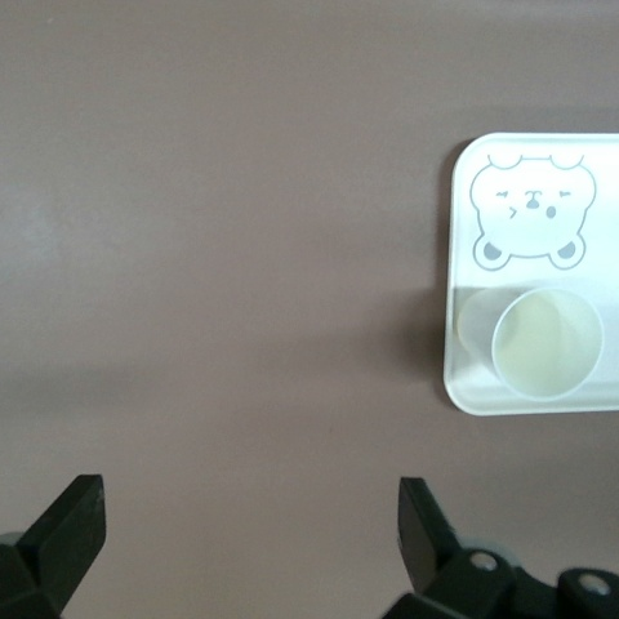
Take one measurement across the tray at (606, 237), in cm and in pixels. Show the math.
Physical size ≈ 22.3 cm
Opposite edges: (567, 134), (567, 410)
Size in pixels = 410 − 134 = 276 px
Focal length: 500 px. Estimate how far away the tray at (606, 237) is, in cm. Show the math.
Distance = focal length × physical size ÷ size in pixels = 500 × 22.3 ÷ 276 = 40.4 cm
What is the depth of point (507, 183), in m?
0.386
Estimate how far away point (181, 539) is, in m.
0.421
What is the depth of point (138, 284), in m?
0.385
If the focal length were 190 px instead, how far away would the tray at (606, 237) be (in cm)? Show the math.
Distance = focal length × physical size ÷ size in pixels = 190 × 22.3 ÷ 276 = 15.4 cm
